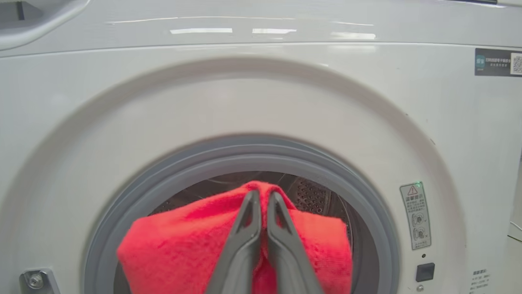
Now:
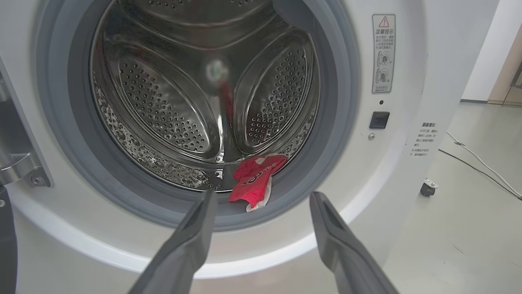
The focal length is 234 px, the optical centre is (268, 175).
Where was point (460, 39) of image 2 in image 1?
[491, 193]
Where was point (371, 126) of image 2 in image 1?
[418, 279]
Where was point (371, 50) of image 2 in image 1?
[404, 215]
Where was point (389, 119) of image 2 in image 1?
[435, 270]
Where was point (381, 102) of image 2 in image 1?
[423, 255]
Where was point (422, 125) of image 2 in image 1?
[473, 273]
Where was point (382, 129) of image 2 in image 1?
[430, 280]
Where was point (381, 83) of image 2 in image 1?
[420, 239]
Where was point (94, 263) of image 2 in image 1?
out of view
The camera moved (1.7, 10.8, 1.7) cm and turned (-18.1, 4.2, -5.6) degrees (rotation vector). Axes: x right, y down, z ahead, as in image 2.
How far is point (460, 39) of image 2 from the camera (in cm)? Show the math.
Match in image 1: (491, 193)
Lens distortion: too large to triangulate
Depth by eye ≈ 23.7 cm
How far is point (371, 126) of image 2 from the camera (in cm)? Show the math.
Match in image 1: (418, 279)
Lens distortion: small
With the camera's turn undone = (418, 279) rotated by (18.1, -4.2, 5.6) degrees = (377, 208)
Disparity in y = 208 − 126 = 82 px
Pixels from centre = 208 − 175 = 33 px
Depth = (focal length × move down − pixels from centre × move ahead) ÷ disparity = (234 × 10.8 − 33 × 1.7) ÷ 82 = (2527.2 − 56.1) ÷ 82 = 2471.1 ÷ 82 = 30.1 cm
